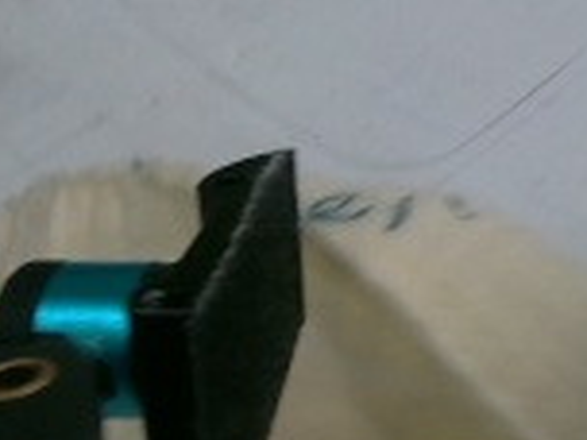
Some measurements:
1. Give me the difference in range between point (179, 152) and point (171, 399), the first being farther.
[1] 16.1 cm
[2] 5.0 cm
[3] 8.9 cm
1
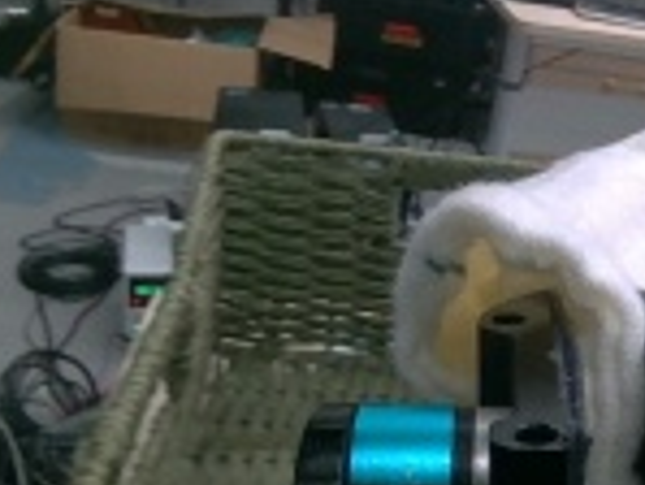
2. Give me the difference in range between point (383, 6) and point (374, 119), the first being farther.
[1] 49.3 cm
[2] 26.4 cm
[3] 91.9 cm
3
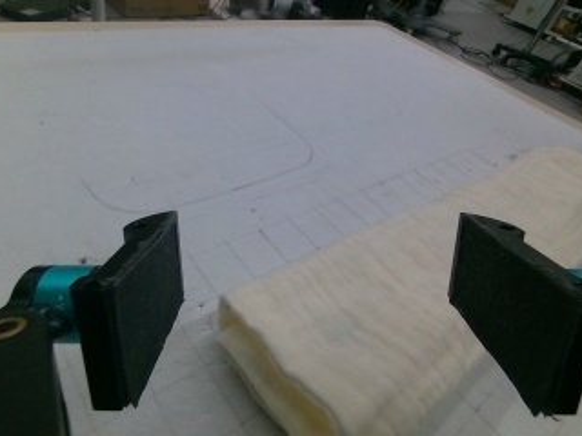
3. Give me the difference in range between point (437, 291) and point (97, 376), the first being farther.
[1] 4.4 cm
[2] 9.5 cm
2
